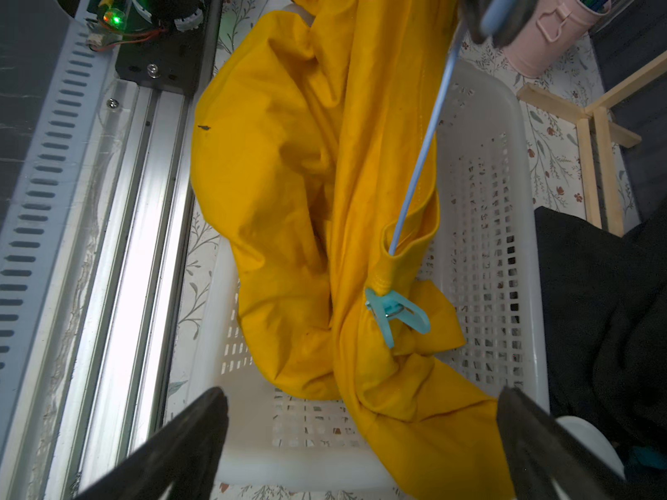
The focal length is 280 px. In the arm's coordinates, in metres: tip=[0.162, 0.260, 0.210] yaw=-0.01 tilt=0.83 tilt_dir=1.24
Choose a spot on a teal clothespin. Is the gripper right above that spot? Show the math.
Teal clothespin: pixel (397, 313)
Going straight down, the gripper lands at: (309, 369)
Gap right in the picture ~ 0.042 m
Gap up in the picture ~ 0.035 m
Picture right, in the arm's axes = (cos(yaw), sin(yaw)) = (cos(-0.01), sin(-0.01)) = (1.000, -0.010)
Picture up, in the arm's axes = (-sin(yaw), cos(yaw)) = (0.010, 1.000)
Move = gap right * picture right + gap up * picture up = 0.042 * (1.000, -0.010) + 0.035 * (0.010, 1.000) = (0.042, 0.035) m
Goal = tip + move = (0.162, 0.260) + (0.042, 0.035) = (0.204, 0.295) m
Distance to move = sqrt(0.042**2 + 0.035**2) = 0.055 m
Lined up (within 0.02 m)? 0.055 >= 0.02, so no
